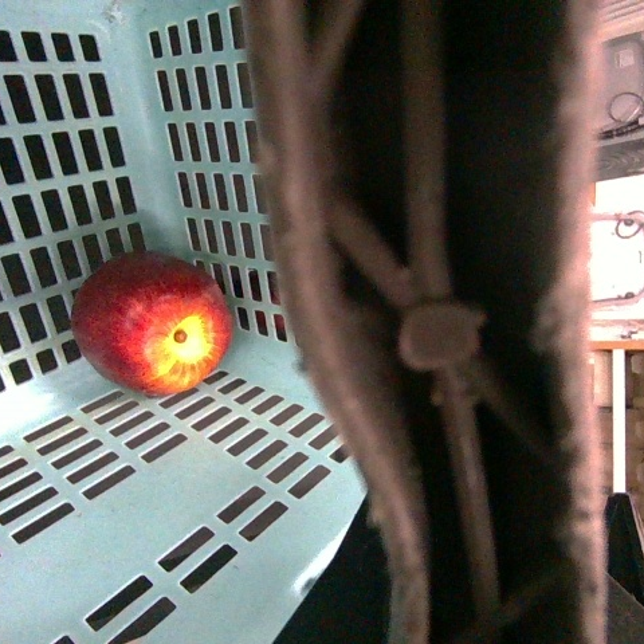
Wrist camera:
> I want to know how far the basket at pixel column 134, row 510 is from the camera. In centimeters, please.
About 24.1 centimeters.
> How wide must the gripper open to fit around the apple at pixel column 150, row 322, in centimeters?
About 8.1 centimeters.
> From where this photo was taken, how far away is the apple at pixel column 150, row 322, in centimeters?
About 27.2 centimeters.
